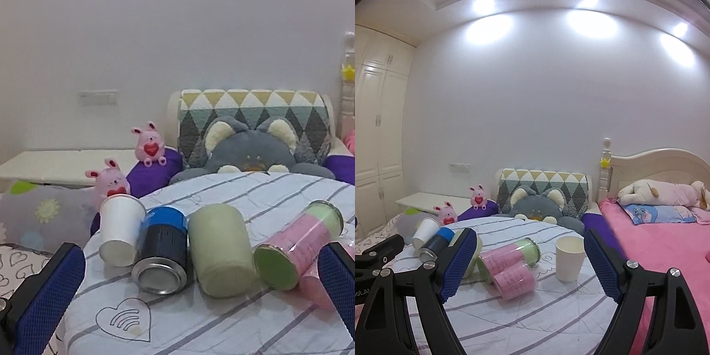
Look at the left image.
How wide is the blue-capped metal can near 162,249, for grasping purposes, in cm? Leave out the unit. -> 6.1
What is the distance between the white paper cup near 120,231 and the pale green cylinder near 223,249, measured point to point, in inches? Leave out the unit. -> 5.4
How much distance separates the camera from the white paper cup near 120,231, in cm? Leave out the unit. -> 34.4
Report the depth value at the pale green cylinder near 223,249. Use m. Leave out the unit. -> 0.297
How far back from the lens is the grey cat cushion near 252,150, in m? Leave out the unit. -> 1.035
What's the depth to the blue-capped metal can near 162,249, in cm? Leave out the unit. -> 30.3
